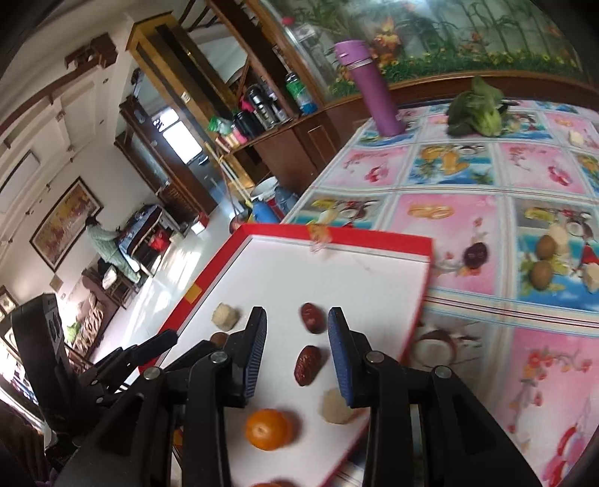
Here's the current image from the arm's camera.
Is the spot at pixel column 207, row 147 more in the foreground than the spot at pixel column 376, row 292?
Options: Yes | No
Answer:
No
Is the spot at pixel column 345, row 192 more in the foreground than the spot at pixel column 339, row 96?
Options: No | Yes
Answer:
Yes
Is the spot at pixel column 194, row 271 more in the foreground than the spot at pixel column 180, row 176?
Options: No | Yes
Answer:
Yes
